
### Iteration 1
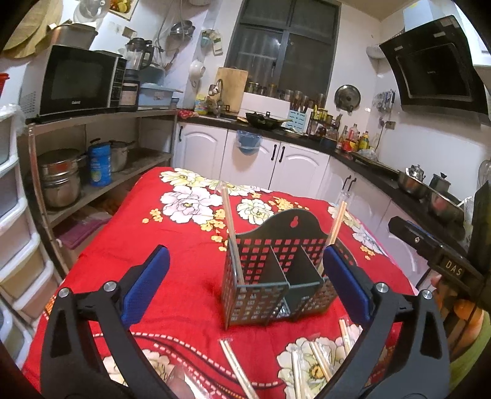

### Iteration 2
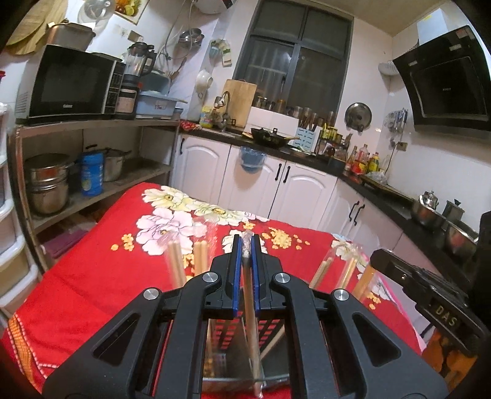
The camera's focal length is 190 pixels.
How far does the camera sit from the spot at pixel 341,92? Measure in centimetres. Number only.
153.5

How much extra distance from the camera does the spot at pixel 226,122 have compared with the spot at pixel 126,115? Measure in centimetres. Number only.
90.8

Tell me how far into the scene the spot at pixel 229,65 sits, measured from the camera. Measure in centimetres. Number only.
159.4

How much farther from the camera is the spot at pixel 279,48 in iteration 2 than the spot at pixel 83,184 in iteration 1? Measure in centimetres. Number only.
92.5

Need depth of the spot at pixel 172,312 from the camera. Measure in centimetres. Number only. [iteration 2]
6.1

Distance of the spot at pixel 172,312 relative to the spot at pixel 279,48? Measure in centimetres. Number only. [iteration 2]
231.7

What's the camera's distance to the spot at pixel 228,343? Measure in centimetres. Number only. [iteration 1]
19.1

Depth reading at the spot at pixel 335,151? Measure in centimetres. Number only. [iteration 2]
159.6

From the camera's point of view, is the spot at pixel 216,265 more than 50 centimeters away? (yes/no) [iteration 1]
No.

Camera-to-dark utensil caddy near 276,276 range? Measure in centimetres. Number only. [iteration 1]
22.1

